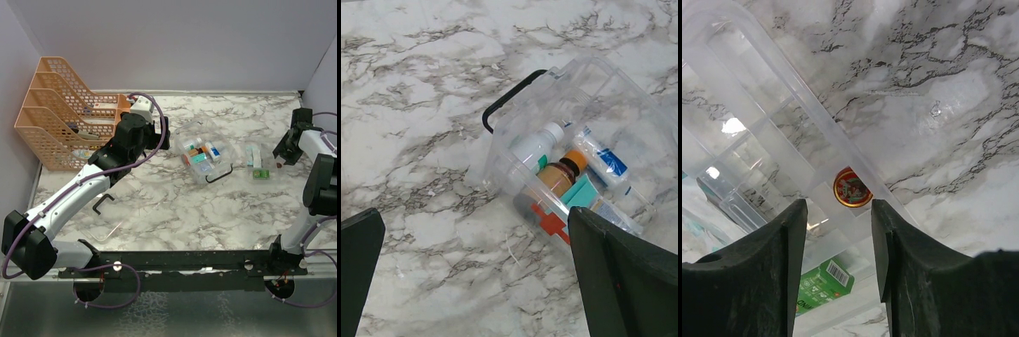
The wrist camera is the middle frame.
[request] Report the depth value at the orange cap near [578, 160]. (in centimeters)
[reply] 41 cm.
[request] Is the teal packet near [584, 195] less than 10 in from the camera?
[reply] Nope.
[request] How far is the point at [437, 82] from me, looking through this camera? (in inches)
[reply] 18 in.
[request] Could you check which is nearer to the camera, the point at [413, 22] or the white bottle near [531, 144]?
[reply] The white bottle near [531, 144].
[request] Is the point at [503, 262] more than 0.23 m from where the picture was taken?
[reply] Yep.
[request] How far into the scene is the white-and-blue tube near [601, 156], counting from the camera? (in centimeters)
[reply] 42 cm.
